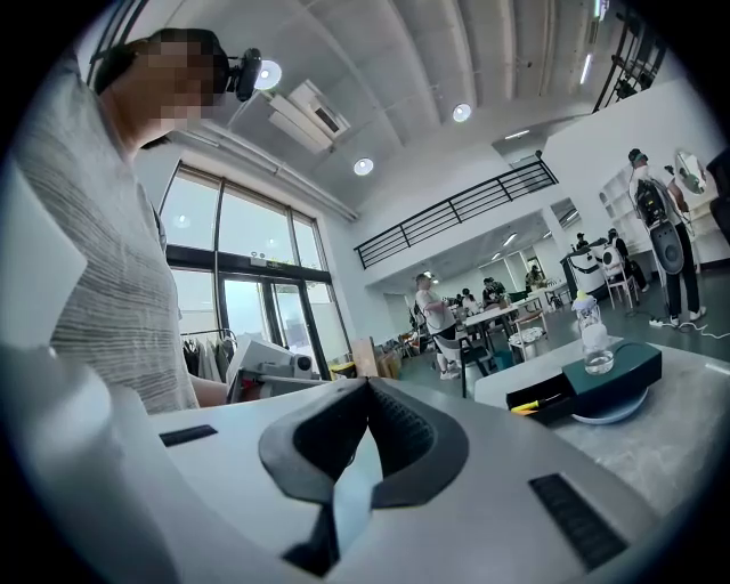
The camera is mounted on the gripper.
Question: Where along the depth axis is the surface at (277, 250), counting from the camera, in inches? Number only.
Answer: 118.2

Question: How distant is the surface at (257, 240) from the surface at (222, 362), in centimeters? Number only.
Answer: 217.2

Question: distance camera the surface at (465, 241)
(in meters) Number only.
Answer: 3.735

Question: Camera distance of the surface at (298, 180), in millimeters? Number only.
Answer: 3233

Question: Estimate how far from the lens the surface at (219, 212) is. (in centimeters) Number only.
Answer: 206.9

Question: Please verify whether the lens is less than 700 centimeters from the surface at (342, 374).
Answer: Yes.

